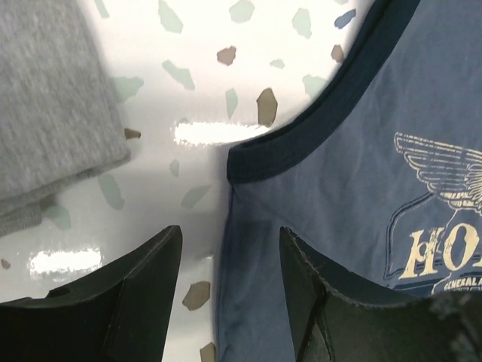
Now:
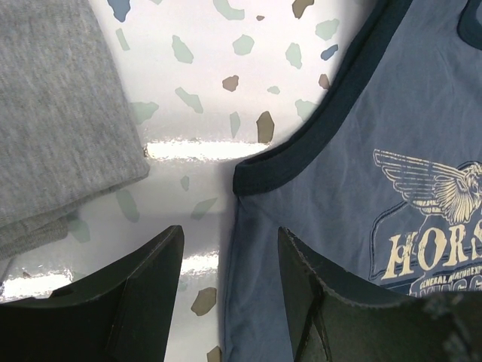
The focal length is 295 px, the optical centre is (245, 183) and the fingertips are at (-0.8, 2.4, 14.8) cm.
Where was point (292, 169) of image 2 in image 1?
[295, 154]
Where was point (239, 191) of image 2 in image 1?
[232, 178]
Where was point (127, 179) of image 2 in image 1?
[100, 162]
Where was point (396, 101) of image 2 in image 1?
[425, 77]
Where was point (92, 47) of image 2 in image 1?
[61, 12]
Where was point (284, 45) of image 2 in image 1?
[290, 11]
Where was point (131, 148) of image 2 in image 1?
[105, 128]
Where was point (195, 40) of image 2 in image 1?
[185, 6]
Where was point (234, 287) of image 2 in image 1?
[228, 282]
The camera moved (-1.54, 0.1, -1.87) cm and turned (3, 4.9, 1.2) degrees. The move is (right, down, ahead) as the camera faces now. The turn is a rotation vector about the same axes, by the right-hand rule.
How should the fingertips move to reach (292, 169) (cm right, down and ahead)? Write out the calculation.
In image 1: (295, 154)
Lens distortion: small
Without the rotation = (295, 154) rotated by (-3, -4.9, -1.2) degrees = (269, 169)
Shift in x = 269 − 292 = -23 px
Pixels from centre = 269 − 245 = 24 px
Depth = (focal length × move right − pixels from centre × move ahead) ÷ shift = (295 × (-1.54) − 24 × (-1.87)) ÷ (-23) = (-454.3 − (-44.88)) ÷ (-23) = -409.42 ÷ (-23) = 17.8 cm
Right of the camera = (x − centre x) × depth ÷ focal length = (292 − 245) × 17.8 ÷ 295 = 2.8 cm
Down from the camera = (y − centre y) × depth ÷ focal length = (169 − 183) × 17.8 ÷ 295 = -0.8 cm
Offset = (right, down, depth) − fingertips = (2.8, -0.8, 17.8) − (-0.8, 2.4, 14.8) = (3.6, -3.2, 3.0) cm
Is that point where the fingertips would close? no
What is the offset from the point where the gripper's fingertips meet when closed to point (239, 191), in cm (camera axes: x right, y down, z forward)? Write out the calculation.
In image 1: (232, 178)
Lens distortion: small
Without the rotation = (232, 178) rotated by (-3, -4.9, -1.2) degrees = (207, 194)
Shift in x = 207 − 239 = -32 px
Pixels from centre = 207 − 245 = -38 px
Depth = (focal length × move right − pixels from centre × move ahead) ÷ shift = (295 × (-1.54) − (-38) × (-1.87)) ÷ (-32) = (-454.3 − 71.06) ÷ (-32) = -525.36 ÷ (-32) = 16.4 cm
Right of the camera = (x − centre x) × depth ÷ focal length = (239 − 245) × 16.4 ÷ 295 = -0.3 cm
Down from the camera = (y − centre y) × depth ÷ focal length = (191 − 183) × 16.4 ÷ 295 = 0.4 cm
Offset = (right, down, depth) − fingertips = (-0.3, 0.4, 16.4) − (-0.8, 2.4, 14.8) = (0.5, -2.0, 1.6) cm
Is that point where the fingertips would close? no
